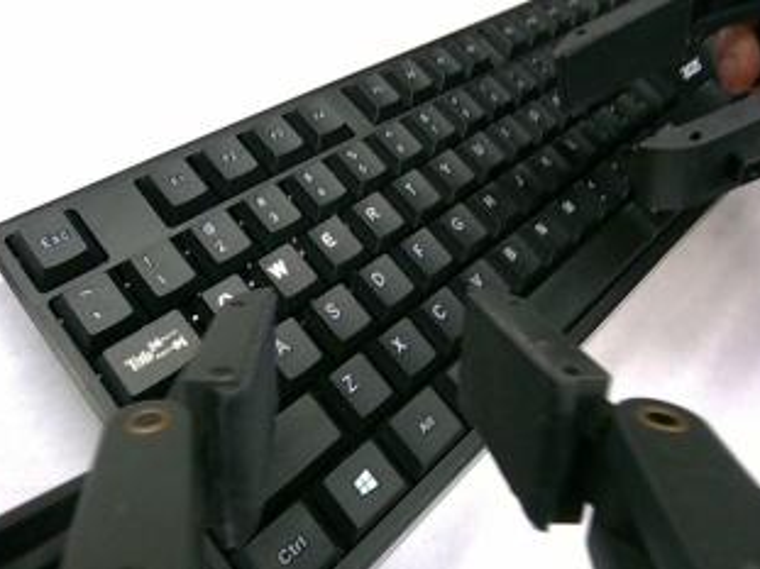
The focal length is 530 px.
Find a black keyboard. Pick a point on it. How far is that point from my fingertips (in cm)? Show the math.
Where the fingertips would meet: at (372, 328), depth ≈ 11.4 cm
Black keyboard: at (419, 186), depth ≈ 18.0 cm
Ahead = object depth − fingertip depth = 18.0 − 11.4 = 6.6 cm
Right of the fingertips ≈ 2.1 cm
Down from the fingertips ≈ -4.4 cm
Total distance = √(ahead² + right² + down²) = √(6.6² + 2.1² + (-4.4)²) = 8.2 cm
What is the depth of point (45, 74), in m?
0.190
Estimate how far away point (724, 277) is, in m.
0.229
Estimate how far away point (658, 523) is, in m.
0.053
